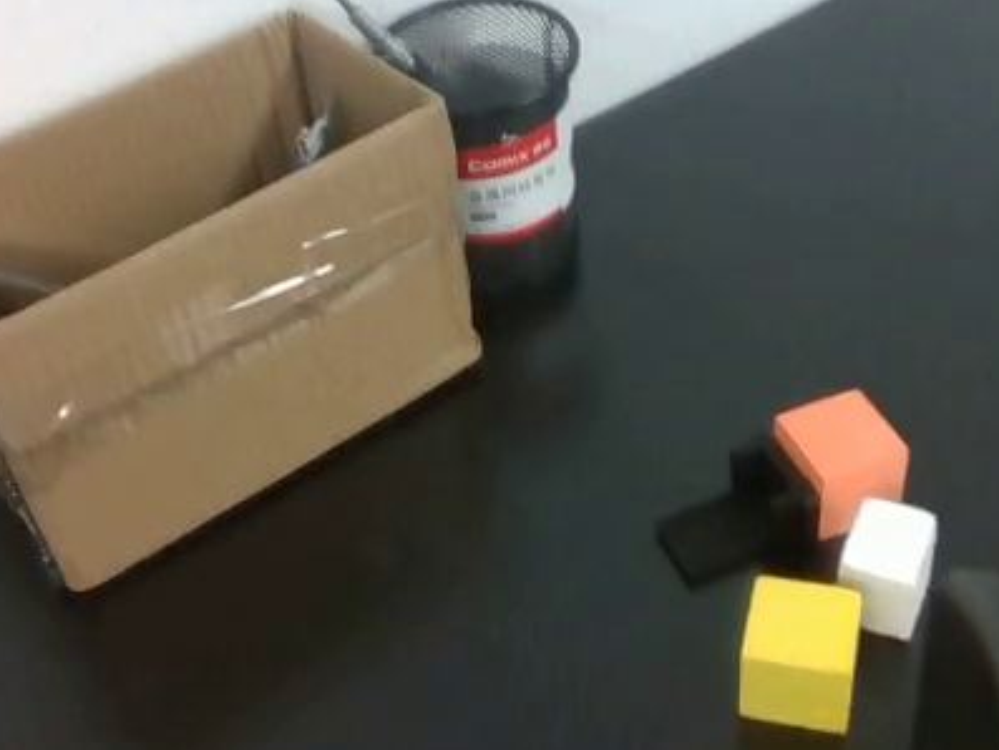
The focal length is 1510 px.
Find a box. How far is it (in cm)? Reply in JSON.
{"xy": [167, 325], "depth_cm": 58.5}
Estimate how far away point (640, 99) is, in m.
0.815
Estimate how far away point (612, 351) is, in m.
0.674
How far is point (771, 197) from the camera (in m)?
0.728
